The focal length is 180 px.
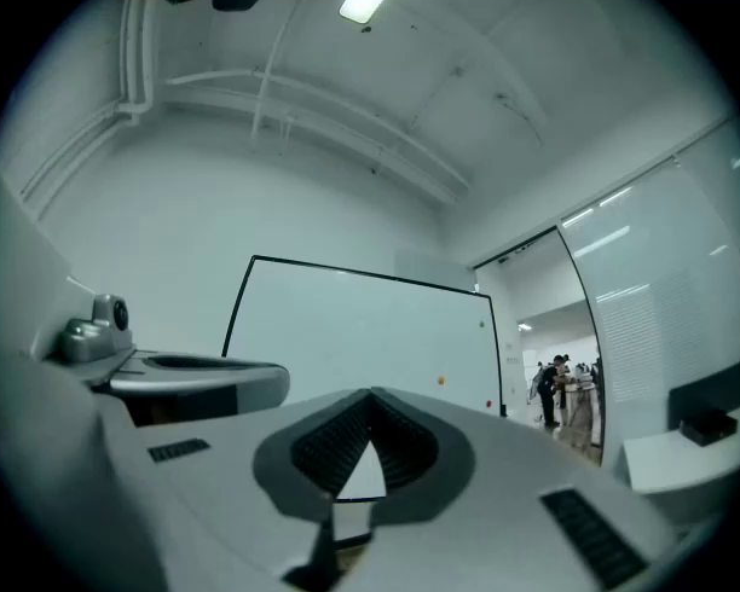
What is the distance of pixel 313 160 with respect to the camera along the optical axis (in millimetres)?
1521

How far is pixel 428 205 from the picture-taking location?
7.338ft

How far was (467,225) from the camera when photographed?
185.5 centimetres

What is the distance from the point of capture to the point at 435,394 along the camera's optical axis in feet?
2.08

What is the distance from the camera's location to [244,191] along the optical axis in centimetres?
108.9

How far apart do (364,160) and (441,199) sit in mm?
1058

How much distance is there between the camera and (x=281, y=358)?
557 mm

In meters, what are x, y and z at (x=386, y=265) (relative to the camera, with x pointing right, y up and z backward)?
(0.138, 0.262, -1.525)

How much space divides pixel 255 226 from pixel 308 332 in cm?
94.3

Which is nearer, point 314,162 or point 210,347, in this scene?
point 210,347

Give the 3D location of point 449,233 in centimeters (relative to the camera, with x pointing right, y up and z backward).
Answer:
(97.4, 76.9, -207.0)

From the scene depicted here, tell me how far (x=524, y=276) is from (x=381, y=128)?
3261 millimetres

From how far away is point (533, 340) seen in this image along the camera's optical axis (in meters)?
2.65

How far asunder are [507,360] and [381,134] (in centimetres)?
327.8

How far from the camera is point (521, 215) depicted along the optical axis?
129.5 cm

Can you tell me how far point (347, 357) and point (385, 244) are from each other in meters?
1.22

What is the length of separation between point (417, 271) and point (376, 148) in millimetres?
1313

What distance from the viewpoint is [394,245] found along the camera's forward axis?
5.449 feet

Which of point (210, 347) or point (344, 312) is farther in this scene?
point (210, 347)

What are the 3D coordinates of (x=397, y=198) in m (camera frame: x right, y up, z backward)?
(0.314, 1.134, -1.955)

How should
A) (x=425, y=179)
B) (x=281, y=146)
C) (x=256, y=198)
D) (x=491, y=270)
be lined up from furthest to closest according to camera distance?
(x=491, y=270)
(x=425, y=179)
(x=281, y=146)
(x=256, y=198)

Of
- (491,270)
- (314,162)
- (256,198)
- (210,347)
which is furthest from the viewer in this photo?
(491,270)

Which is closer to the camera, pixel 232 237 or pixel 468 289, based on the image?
pixel 232 237
